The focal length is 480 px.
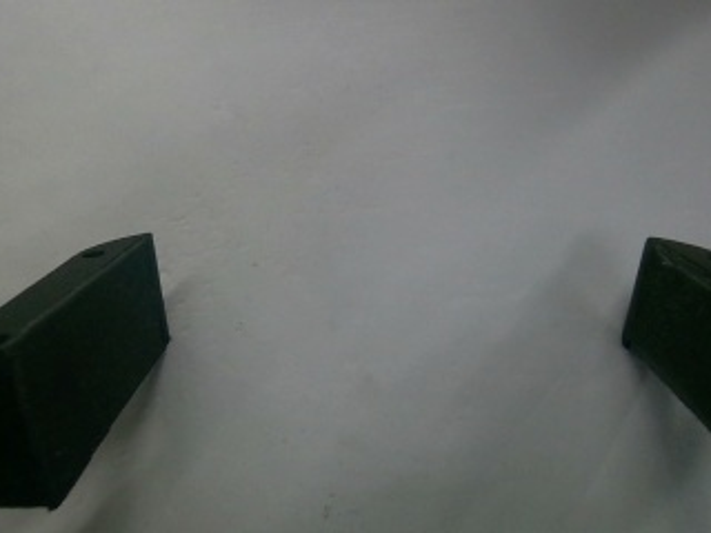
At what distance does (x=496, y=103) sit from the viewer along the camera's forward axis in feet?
0.402

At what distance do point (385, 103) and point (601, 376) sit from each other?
80 mm

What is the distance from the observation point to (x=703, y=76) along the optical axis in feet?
0.418

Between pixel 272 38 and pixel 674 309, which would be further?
pixel 272 38

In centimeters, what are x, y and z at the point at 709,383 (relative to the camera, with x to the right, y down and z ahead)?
(5.0, 1.6, 6.7)

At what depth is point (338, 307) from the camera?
0.100 m

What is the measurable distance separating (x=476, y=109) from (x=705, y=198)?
0.058 m

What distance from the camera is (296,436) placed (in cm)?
8.9

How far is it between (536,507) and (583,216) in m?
0.063

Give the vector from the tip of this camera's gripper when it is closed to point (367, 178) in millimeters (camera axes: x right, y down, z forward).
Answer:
(-4, -16, 5)

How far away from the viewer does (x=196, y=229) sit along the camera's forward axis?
10.7 cm

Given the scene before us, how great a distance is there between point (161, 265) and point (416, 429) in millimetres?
62

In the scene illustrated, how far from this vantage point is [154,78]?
12.5 cm

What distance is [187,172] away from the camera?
0.114 m

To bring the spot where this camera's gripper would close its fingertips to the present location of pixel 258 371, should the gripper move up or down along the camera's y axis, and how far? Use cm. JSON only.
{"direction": "down", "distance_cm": 2.5}

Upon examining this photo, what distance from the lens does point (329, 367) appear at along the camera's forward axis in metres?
0.095

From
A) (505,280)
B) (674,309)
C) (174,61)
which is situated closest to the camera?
(674,309)

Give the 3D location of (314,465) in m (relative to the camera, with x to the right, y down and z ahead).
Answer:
(-0.007, 0.036, 0.087)

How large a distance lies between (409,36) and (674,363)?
103mm

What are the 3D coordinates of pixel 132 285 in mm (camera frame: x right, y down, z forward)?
(-36, 3, 78)

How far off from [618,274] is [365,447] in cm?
6.5

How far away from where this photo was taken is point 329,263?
0.341 feet

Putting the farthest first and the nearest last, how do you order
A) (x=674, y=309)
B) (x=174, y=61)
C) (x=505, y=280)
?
1. (x=174, y=61)
2. (x=505, y=280)
3. (x=674, y=309)

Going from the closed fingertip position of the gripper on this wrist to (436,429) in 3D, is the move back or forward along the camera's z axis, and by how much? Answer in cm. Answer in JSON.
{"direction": "back", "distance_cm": 1.8}

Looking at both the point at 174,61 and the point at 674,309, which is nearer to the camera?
the point at 674,309

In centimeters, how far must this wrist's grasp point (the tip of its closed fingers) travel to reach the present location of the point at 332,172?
2.2

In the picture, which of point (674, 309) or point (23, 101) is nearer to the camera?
point (674, 309)
